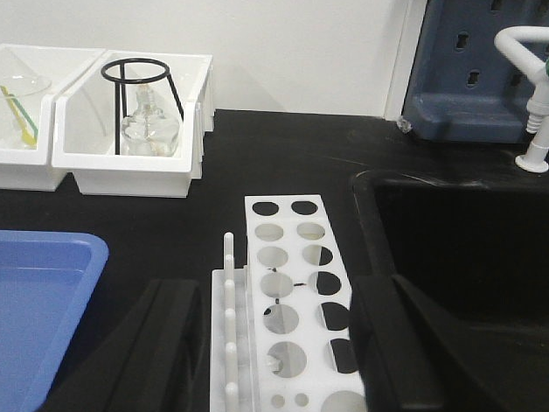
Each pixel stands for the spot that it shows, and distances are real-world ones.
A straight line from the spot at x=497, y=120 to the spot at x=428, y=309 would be 65.1 cm long.
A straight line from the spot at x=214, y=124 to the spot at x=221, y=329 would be 40.9 cm long.
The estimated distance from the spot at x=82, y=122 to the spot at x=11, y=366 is 29.7 cm.
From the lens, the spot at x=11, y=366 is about 35.0 cm away.
